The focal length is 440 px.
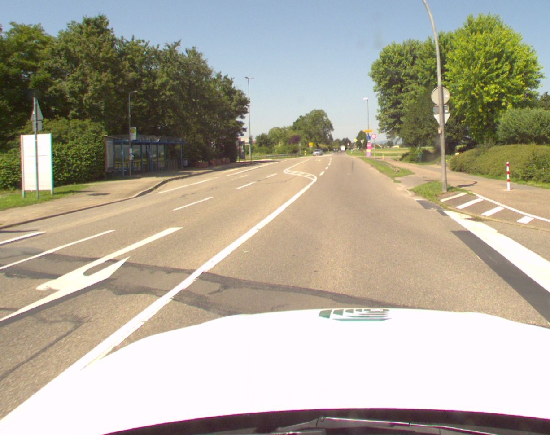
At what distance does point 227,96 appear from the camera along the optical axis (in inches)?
1996

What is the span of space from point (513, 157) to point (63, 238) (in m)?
17.4

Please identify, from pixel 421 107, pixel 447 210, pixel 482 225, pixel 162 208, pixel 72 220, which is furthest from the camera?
pixel 421 107

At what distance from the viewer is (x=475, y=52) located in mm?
32745

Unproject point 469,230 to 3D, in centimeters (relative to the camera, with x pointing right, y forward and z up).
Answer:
(357, 765, -26)

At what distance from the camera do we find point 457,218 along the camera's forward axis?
908 centimetres

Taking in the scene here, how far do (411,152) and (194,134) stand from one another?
23.9 meters

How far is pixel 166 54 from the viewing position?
118ft

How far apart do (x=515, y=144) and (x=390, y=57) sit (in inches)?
1233

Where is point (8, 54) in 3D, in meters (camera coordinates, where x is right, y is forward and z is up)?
(-14.76, 26.33, 9.19)

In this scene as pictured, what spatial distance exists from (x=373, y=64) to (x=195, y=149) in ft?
73.4

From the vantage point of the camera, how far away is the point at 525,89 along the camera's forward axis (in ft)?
103

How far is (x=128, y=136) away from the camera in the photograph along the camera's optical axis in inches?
1125

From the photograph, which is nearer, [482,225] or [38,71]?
[482,225]

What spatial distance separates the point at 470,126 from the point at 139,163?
90.7 feet

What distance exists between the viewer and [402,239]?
707cm

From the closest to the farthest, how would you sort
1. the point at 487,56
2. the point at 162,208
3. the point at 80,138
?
the point at 162,208 < the point at 80,138 < the point at 487,56

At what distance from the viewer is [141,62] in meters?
32.7

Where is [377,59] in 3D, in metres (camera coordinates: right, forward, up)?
(12.15, 48.35, 18.35)

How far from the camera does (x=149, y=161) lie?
37.4m

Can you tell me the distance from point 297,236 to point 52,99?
27.4m

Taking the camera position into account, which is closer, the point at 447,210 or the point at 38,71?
the point at 447,210

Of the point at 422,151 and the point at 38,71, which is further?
the point at 422,151
